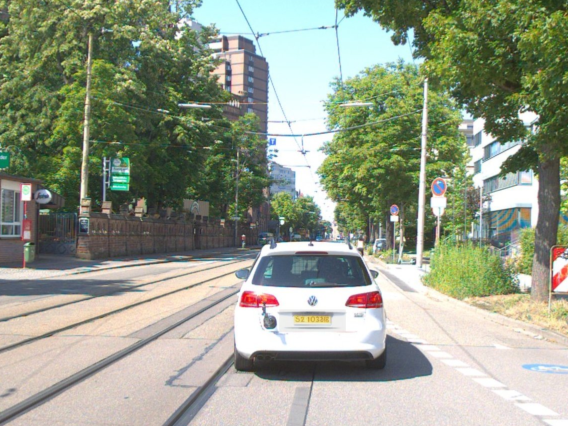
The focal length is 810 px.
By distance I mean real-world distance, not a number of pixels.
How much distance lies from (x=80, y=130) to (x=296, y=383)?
40358 mm

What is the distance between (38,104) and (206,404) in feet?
155

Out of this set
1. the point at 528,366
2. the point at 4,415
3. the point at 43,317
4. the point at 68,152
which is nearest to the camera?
the point at 4,415

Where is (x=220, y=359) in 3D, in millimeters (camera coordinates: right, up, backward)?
(-812, -1781, -10316)

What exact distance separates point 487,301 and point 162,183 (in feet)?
145

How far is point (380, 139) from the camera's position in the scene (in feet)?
162

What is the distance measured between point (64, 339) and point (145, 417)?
5287 millimetres

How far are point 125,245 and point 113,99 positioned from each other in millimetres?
8004

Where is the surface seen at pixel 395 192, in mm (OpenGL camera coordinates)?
(6893, 1179, -49828)

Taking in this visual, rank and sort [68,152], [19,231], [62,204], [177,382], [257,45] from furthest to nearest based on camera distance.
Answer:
[68,152], [62,204], [19,231], [257,45], [177,382]

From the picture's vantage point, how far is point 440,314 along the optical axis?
16956 millimetres

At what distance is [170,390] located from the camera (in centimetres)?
808

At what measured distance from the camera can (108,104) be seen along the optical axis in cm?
4449

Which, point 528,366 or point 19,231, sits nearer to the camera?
point 528,366

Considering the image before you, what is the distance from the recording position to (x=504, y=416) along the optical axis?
274 inches

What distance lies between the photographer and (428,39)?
15899mm

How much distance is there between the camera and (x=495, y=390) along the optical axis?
8.17 m

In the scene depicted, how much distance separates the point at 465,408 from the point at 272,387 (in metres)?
2.02

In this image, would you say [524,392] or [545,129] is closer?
[524,392]

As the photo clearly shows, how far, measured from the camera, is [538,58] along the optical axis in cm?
1201

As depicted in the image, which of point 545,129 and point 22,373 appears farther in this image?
point 545,129

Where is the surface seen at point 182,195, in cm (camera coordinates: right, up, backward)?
(-928, 148, -7442)

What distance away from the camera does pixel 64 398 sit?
763cm
